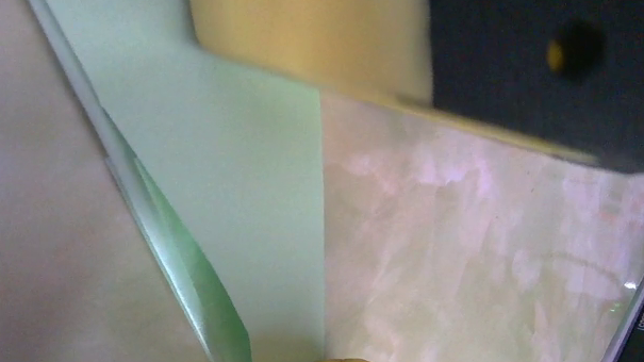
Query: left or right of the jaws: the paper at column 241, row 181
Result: left
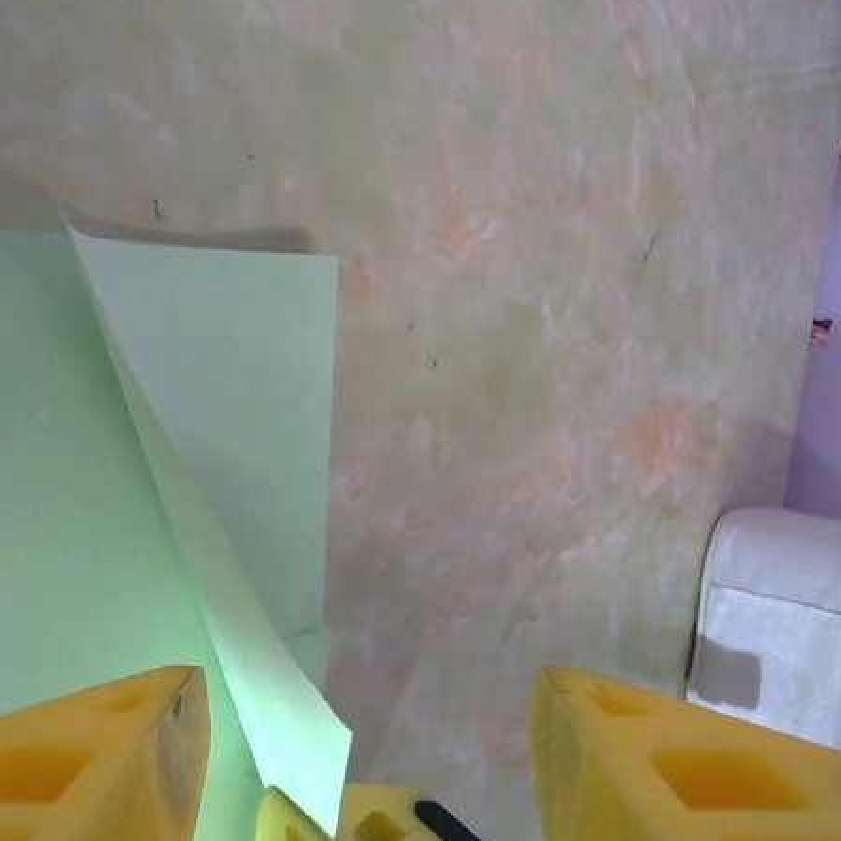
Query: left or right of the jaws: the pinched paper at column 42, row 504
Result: left
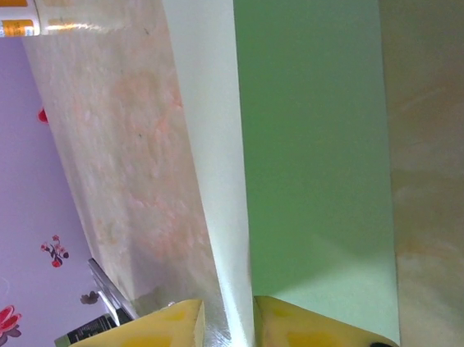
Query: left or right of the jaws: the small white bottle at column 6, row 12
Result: left
